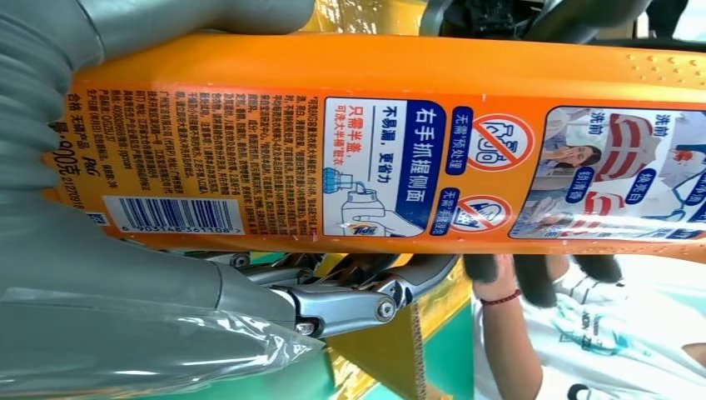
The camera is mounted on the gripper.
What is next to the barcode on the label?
Blocks of small printed Chinese text are next to the barcode.

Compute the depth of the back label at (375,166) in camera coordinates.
4.1 in from the camera.

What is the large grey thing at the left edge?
It is a ribbed grey gripper finger, part of the gripper holding the camera.

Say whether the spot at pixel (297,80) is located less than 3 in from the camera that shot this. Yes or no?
No.

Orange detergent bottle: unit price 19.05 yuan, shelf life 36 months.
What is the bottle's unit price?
19.05 yuan

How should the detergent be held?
Firmly by its sides, kept upright.

